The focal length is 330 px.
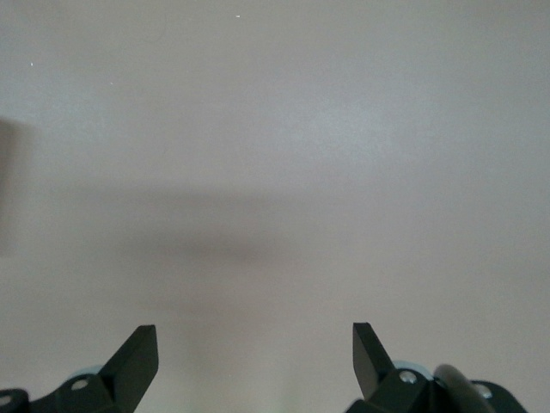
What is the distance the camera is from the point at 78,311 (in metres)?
0.635

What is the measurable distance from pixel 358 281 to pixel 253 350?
0.787 ft

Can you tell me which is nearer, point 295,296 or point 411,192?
point 411,192

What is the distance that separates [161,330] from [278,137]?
0.425 meters

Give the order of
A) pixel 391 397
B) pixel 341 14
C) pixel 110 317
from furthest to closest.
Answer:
pixel 110 317, pixel 341 14, pixel 391 397

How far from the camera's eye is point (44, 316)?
639 mm

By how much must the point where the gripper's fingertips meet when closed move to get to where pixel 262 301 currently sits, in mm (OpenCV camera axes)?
(-16, 114, 452)

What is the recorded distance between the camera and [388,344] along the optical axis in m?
0.619

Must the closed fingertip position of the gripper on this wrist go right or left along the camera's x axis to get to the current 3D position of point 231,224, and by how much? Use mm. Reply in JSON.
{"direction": "left", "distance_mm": 71}

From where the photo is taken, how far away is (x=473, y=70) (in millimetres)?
540

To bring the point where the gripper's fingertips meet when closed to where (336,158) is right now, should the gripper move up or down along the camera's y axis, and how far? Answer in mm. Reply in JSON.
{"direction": "up", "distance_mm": 144}

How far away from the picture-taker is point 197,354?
63.8 cm

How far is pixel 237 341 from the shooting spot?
2.067 feet

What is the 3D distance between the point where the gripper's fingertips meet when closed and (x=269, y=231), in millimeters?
431

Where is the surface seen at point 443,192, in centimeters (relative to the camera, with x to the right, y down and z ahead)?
(28.8, -2.7, 57.2)

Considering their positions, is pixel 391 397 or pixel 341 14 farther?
pixel 341 14

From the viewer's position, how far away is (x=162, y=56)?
55.6 centimetres

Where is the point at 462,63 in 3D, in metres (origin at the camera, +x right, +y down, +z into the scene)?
(0.303, -0.236, 0.538)

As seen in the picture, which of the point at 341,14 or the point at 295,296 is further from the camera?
the point at 295,296

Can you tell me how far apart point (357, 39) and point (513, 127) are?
0.300 m

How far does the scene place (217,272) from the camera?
0.610m

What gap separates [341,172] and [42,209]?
1.796 ft

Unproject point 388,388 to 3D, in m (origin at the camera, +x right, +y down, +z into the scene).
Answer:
(0.034, 0.056, 0.101)

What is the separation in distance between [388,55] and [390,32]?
0.036 m

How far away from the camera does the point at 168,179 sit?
1.929 ft

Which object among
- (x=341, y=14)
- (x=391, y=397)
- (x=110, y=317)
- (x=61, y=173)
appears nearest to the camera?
(x=391, y=397)

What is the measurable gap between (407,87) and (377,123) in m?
0.075
